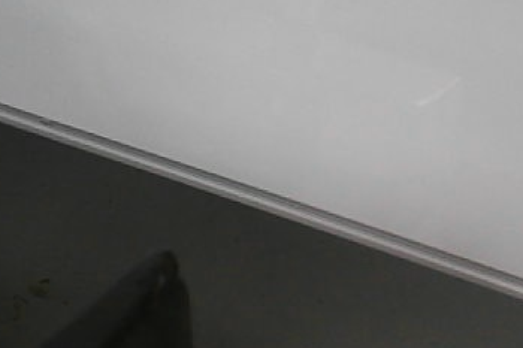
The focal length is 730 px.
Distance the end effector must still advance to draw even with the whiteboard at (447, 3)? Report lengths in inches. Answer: 11.6 inches
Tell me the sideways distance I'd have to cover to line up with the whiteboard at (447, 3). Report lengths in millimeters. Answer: right by 45 millimeters
